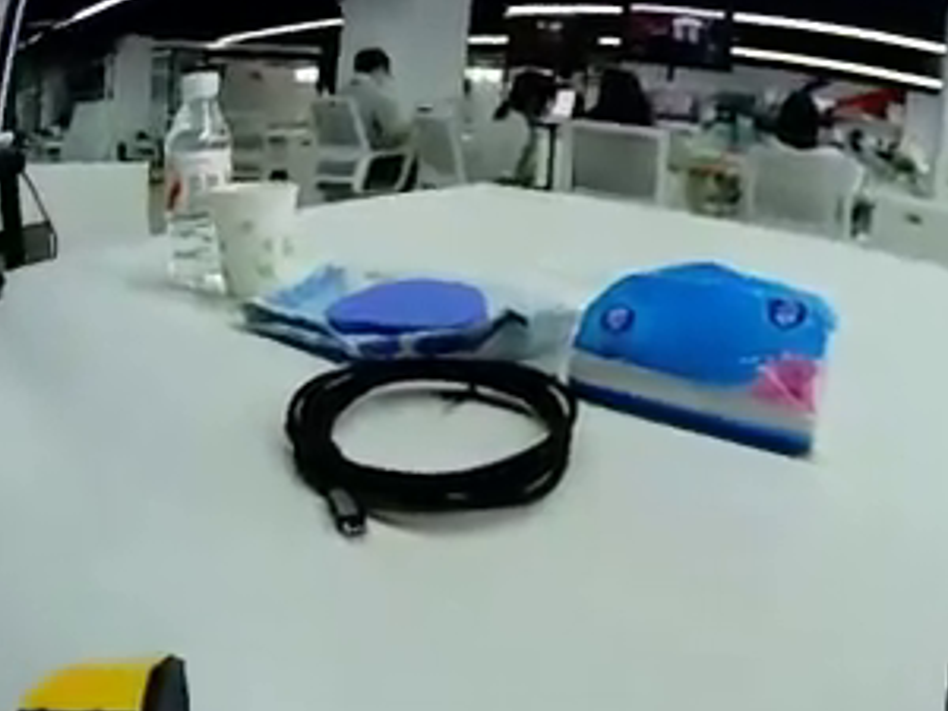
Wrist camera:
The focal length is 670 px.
Q: If the image were flipped so that up becomes down, which side of the blue pouch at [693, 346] would the paper cup be on, left or right?
A: Left.
Q: If a robot misplaced the blue pouch onto the paper cup's location, which direction in the image fixes it, left or right?
A: Right.
Q: If you swept your eyes down from the top edge of the picture, which of the paper cup or the blue pouch would you come to first?
A: The paper cup.
